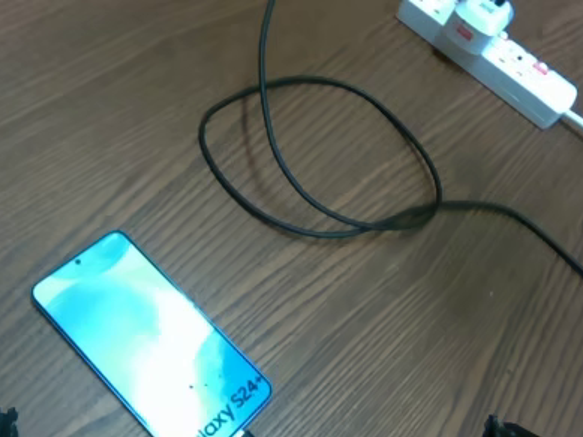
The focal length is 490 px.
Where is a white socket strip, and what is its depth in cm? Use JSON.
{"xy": [516, 75], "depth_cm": 49.2}
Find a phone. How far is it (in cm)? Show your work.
Pixel: (186, 382)
Edges: (69, 262), (235, 434)
Apparent size = sqrt((235 - 69)^2 + (434 - 262)^2) = 239 px
True size ≈ 15.6 cm
Distance from the camera = focal length * true size / apparent size = 490 * 15.6 / 239 = 32.0 cm
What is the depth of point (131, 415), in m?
0.298
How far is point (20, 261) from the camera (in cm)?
32.7
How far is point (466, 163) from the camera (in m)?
0.455
